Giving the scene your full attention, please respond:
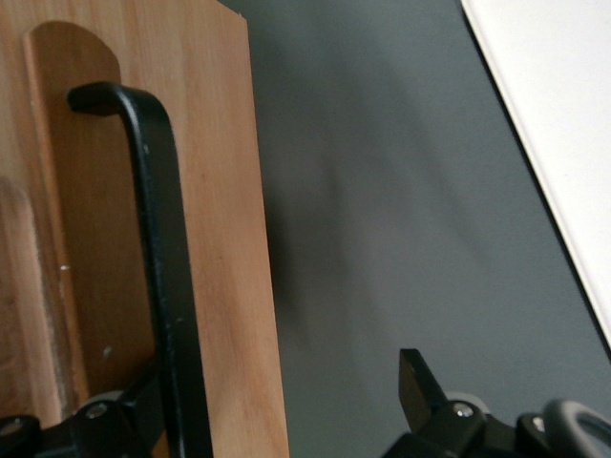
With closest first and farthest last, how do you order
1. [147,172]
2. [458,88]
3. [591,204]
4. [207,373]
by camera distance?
1. [147,172]
2. [207,373]
3. [591,204]
4. [458,88]

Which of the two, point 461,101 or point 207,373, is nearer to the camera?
point 207,373

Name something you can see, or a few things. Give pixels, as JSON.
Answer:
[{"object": "black wire bar handle", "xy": [163, 259]}]

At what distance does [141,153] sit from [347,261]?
0.942ft

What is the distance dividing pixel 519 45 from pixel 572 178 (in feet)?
0.37

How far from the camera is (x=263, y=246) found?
210 millimetres

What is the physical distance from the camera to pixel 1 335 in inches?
4.18

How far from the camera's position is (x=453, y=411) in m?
0.10

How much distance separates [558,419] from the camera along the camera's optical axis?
0.298 feet

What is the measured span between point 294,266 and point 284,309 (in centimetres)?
5.3

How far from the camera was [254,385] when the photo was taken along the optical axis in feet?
0.63

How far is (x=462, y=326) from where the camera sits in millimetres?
334

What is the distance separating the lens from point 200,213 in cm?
17.0

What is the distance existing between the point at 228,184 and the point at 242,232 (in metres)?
0.03

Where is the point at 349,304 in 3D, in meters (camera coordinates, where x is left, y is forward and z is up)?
(-0.041, 0.378, -0.077)

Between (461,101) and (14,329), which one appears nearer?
(14,329)

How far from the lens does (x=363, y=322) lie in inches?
14.75

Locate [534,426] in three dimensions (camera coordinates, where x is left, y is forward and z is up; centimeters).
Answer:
(-5.5, 9.0, -4.8)
